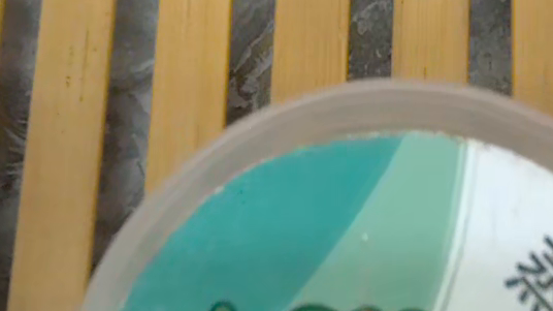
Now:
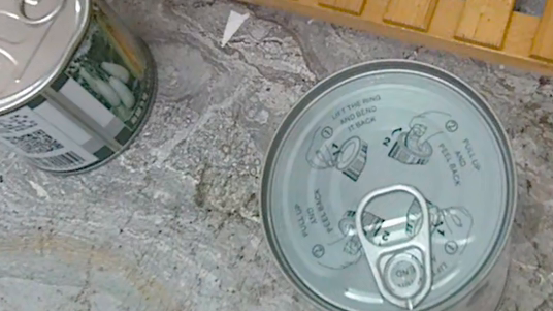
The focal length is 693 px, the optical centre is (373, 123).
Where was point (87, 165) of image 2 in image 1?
out of view
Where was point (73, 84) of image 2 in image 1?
out of view
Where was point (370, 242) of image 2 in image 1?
out of view
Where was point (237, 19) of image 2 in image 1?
out of view
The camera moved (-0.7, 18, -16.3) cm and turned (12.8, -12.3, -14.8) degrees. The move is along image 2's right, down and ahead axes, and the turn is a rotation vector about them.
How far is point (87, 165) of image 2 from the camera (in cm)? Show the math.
Same point in image 1: out of view, so can't triangulate
Depth by eye: about 30.9 cm
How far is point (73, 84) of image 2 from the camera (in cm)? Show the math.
Same point in image 1: out of view, so can't triangulate
Depth by eye: about 27.0 cm
